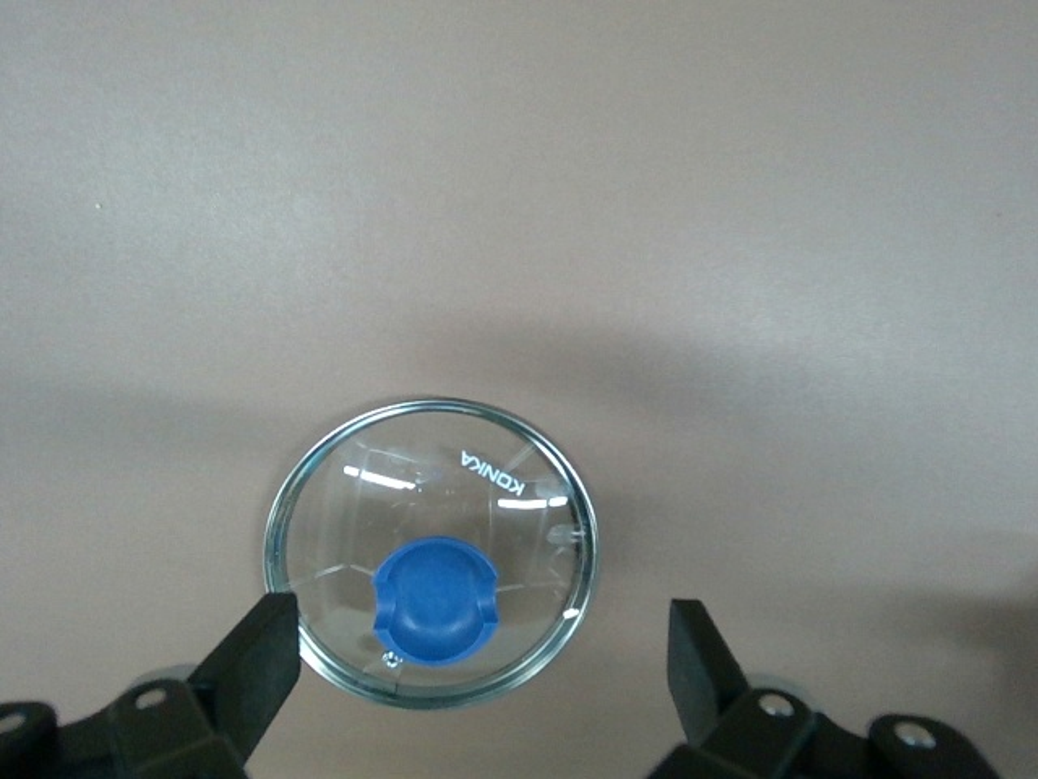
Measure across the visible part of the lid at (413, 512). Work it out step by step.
Actual size ≈ 17.2 cm
Endpoints: (364, 414), (502, 691)
Size in the image = √((502 - 364)² + (691 - 414)²) = 309 px
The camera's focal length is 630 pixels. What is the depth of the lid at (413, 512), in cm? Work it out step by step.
Distance = focal length × actual size / size in the image = 630 × 17.2 / 309 = 35.1 cm
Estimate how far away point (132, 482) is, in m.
0.31
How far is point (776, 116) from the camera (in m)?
0.32
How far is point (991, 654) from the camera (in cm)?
39.7
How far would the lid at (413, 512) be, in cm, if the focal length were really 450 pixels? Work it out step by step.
Distance = focal length × actual size / size in the image = 450 × 17.2 / 309 = 25.0 cm
